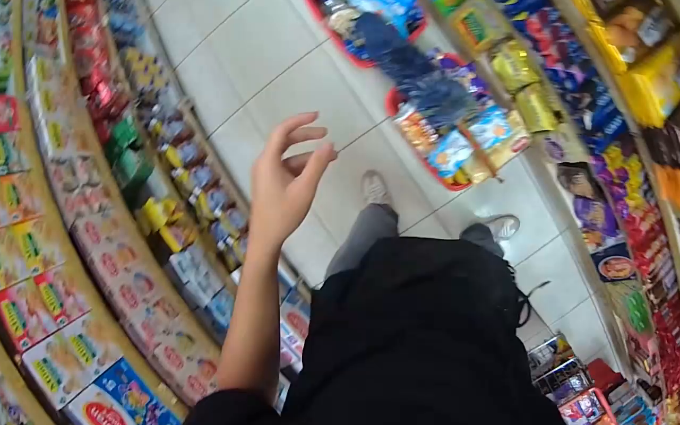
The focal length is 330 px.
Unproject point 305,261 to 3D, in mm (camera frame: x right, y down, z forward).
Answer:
(-141, 195, 1301)

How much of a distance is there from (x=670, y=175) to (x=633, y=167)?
0.789 feet

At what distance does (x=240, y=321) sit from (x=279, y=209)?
0.425ft

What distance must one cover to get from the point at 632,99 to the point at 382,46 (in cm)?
68.4

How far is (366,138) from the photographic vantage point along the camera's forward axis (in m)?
1.19

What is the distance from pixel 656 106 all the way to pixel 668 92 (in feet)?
0.14

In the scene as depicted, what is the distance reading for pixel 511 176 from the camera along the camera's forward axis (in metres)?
1.14

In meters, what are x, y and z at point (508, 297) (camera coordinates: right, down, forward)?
(0.218, 0.119, 0.384)

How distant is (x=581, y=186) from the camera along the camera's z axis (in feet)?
2.72

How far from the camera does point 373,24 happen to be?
84.2 cm

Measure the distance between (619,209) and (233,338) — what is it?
34.88 inches

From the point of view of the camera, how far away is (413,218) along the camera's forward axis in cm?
123.0

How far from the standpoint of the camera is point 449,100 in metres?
0.72

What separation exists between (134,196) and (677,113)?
53.32 inches

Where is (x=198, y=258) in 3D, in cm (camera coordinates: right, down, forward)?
(-43.0, 14.8, 92.0)

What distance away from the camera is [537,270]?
108.7cm

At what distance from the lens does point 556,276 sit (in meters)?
1.07

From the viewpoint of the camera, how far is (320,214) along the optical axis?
50.12 inches

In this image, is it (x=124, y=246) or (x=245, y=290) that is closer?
(x=245, y=290)
